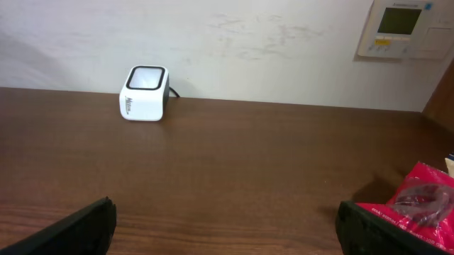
State the lateral offset of the red snack packet at 416,210 with respect to the gripper tips. Give it in centimeters. Reply in plain English. 19.7 cm right, roughly.
What's the along-axis gap between the gripper tips and the red snack packet at 416,210? Give it in centimeters. Reply in plain English. 10.8 cm from the fingertips.
